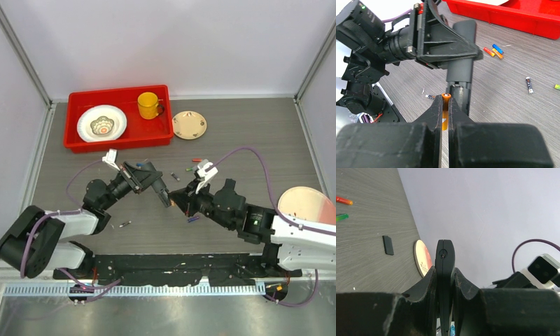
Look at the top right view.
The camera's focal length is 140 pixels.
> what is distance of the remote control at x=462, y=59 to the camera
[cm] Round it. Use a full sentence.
From the viewpoint of this photo, the remote control at x=462, y=59 is 19 centimeters away.
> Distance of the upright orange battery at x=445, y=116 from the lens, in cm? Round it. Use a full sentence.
The range from the camera to the upright orange battery at x=445, y=116 is 14 centimeters.
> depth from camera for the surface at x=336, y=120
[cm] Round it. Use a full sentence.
Along the camera's viewing axis, the surface at x=336, y=120 is 51 centimeters out.
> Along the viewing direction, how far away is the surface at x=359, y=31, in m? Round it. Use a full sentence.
In this image, the depth of the surface at x=359, y=31 is roughly 0.20 meters.
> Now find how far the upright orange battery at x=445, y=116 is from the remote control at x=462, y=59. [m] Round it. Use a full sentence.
Taking depth into account, the remote control at x=462, y=59 and the upright orange battery at x=445, y=116 are 0.09 meters apart.
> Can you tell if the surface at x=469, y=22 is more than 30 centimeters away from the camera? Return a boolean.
False
